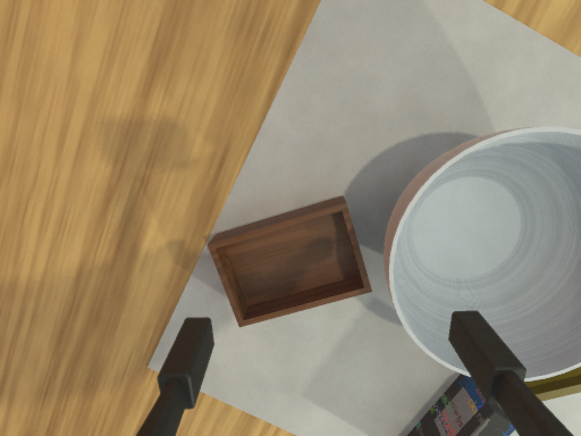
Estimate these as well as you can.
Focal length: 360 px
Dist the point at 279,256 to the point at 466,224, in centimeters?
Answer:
13.1 cm
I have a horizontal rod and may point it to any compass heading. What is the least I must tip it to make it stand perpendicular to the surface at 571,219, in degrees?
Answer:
30°
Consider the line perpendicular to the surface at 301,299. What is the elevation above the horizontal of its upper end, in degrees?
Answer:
1°
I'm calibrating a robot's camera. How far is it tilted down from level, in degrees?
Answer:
76°
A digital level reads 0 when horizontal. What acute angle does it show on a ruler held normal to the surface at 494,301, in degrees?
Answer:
37°
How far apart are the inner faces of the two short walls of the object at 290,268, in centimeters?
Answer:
8.6 cm
